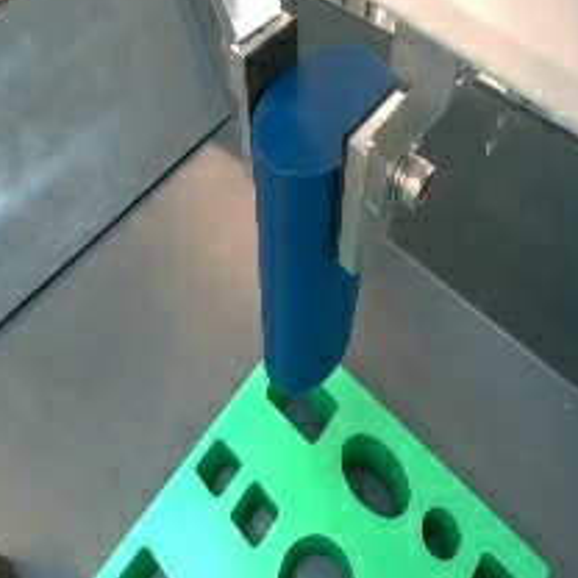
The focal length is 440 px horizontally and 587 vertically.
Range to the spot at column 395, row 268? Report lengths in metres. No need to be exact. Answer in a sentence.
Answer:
The spot at column 395, row 268 lies at roughly 0.46m from the camera.
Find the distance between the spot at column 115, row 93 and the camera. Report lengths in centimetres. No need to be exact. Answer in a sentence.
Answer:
From where the picture was taken, the spot at column 115, row 93 is about 49cm away.
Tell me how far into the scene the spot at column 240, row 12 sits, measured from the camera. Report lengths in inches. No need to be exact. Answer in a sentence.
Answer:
The spot at column 240, row 12 appears at a camera distance of 5in.
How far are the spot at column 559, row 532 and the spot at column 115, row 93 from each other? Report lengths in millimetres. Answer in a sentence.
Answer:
Taking depth into account, the spot at column 559, row 532 and the spot at column 115, row 93 are 541mm apart.
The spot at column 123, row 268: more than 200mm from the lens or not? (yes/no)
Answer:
Yes
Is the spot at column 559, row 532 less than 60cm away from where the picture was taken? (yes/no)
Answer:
Yes
